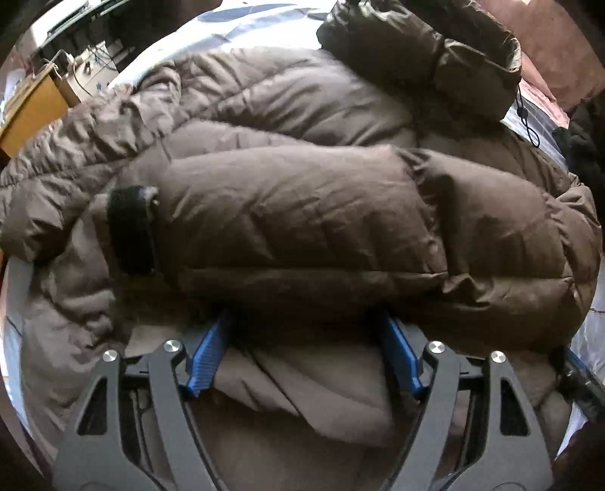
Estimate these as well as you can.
- estimated depth of point (375, 192): 8.3 cm.
- point (398, 249) range from camera: 8.2 cm.
- lens-to-point (226, 208) distance: 8.1 cm.
- estimated 3D distance, point (226, 208) to point (398, 249): 6.5 cm.
- lens-to-point (234, 224) distance: 8.1 cm.
- estimated 3D distance, point (263, 374) to point (380, 412): 5.5 cm.
- depth at point (263, 374): 9.3 cm.
